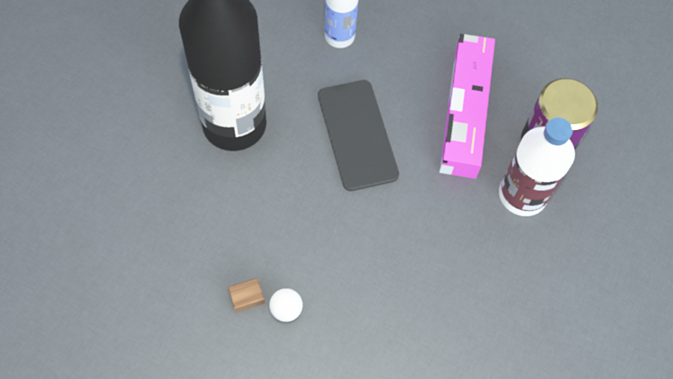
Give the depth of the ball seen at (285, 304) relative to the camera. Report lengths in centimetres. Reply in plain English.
The depth is 102.0 cm.
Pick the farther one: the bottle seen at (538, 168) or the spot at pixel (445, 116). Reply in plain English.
The farther one is the spot at pixel (445, 116).
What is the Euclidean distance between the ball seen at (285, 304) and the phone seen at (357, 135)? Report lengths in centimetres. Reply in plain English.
About 26.4 cm.
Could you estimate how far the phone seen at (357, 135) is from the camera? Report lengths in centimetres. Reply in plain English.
Its depth is about 115.3 cm.
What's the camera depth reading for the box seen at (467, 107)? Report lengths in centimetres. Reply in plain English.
Somewhere near 114.0 cm.
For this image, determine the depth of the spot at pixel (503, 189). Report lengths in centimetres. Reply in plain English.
Somewhere near 110.9 cm.
